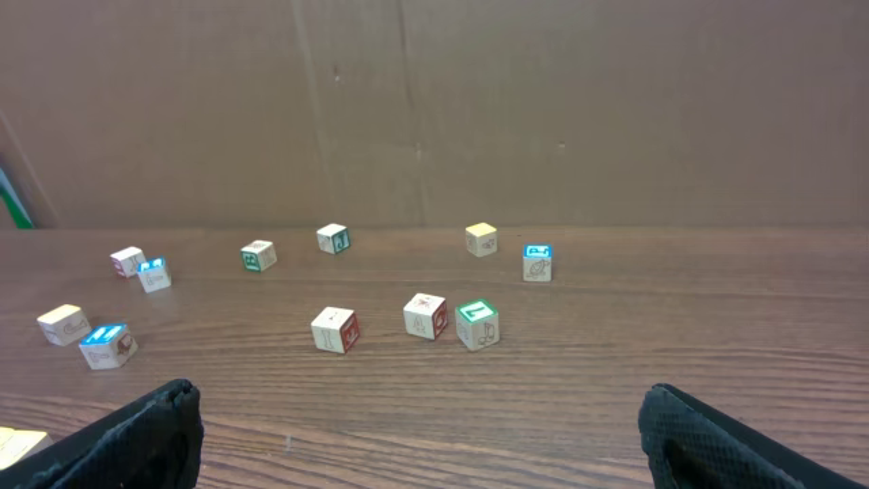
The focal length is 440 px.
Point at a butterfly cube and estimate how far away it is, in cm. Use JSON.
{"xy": [427, 306], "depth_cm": 41.0}
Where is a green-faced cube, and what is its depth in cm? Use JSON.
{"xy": [478, 332], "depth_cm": 38.5}
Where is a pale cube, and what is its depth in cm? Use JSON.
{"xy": [64, 325], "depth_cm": 45.5}
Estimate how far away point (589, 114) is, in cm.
53.0
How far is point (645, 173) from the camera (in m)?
0.547
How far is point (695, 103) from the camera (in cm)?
50.1
